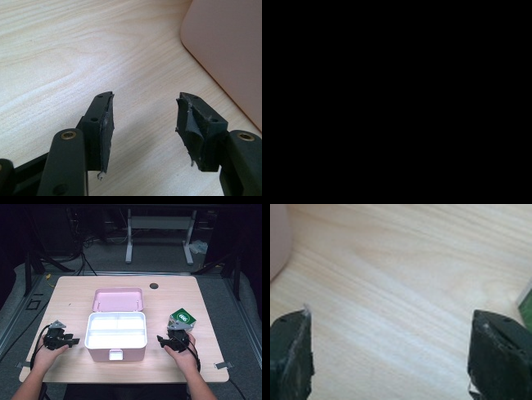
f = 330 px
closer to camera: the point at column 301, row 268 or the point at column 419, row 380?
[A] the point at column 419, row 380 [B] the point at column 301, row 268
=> [A] the point at column 419, row 380
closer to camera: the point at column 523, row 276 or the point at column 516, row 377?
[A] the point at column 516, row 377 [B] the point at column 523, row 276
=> [A] the point at column 516, row 377
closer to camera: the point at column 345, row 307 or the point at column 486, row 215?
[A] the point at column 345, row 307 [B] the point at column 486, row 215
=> [A] the point at column 345, row 307
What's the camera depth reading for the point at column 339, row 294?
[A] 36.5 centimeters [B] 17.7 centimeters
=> [B] 17.7 centimeters
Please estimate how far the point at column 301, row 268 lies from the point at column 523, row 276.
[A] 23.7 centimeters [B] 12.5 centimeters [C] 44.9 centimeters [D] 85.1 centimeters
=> [B] 12.5 centimeters
